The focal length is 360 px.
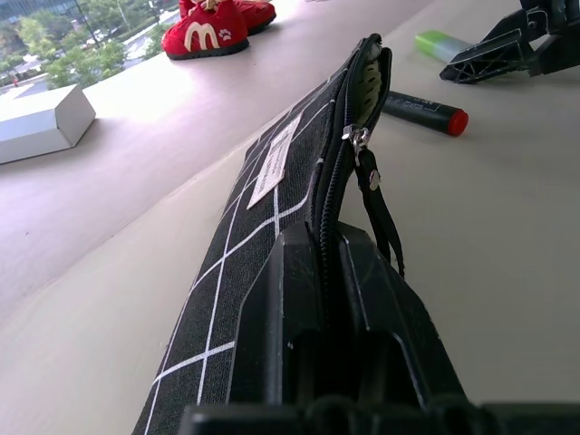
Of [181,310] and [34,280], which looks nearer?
[181,310]

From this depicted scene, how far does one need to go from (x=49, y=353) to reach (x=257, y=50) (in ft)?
1.43

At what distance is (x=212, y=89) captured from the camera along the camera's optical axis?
40.7 cm

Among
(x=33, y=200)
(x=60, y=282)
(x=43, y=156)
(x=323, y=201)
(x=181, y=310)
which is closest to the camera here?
(x=323, y=201)

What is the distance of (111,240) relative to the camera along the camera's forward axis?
239mm

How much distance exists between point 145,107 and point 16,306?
0.884 feet

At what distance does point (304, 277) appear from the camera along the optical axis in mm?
67

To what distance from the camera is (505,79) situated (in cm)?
29.8

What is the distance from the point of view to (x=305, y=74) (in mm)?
383

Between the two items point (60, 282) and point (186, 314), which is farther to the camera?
point (60, 282)

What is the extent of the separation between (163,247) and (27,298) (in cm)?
8.6

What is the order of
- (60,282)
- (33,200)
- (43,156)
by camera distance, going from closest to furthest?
(60,282)
(33,200)
(43,156)

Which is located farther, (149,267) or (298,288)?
(149,267)

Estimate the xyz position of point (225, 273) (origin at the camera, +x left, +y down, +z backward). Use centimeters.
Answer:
(2.4, 2.0, -13.6)

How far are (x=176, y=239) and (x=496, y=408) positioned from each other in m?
0.21

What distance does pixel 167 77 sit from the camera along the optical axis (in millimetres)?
475

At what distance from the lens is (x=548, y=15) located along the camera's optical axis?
0.23m

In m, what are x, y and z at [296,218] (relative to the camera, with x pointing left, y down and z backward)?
(-0.002, 0.000, -0.106)

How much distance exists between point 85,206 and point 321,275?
0.860 ft

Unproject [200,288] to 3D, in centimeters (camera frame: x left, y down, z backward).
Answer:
(3.7, 2.8, -14.7)

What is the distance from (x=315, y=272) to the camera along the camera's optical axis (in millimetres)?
69

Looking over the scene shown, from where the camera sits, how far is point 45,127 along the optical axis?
0.35m

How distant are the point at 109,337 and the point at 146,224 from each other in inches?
3.39
